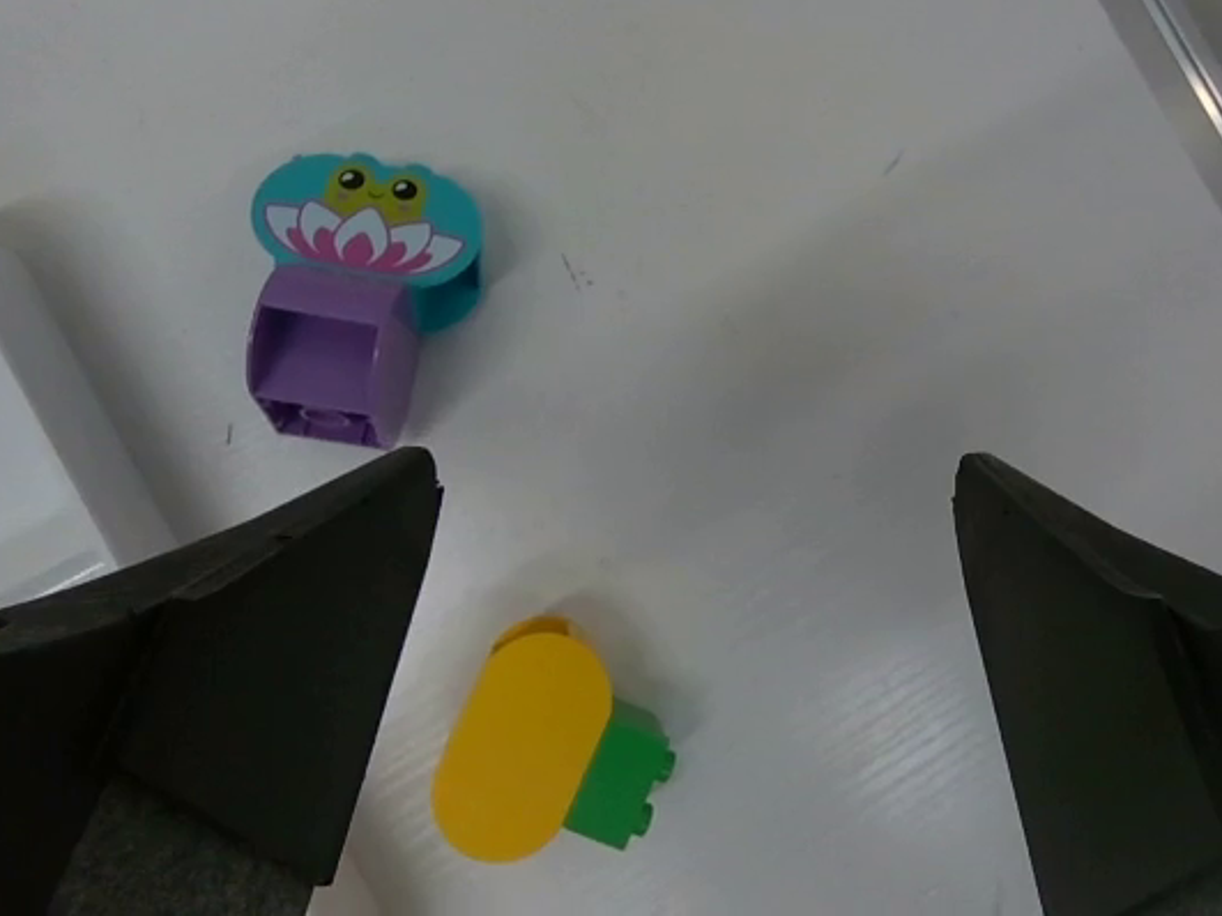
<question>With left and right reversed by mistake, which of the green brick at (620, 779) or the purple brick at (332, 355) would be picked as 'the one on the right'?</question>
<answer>the purple brick</answer>
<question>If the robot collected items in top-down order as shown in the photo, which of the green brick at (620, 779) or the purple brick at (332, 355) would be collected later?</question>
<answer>the green brick</answer>
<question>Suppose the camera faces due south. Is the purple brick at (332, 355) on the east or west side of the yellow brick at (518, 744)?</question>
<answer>east</answer>
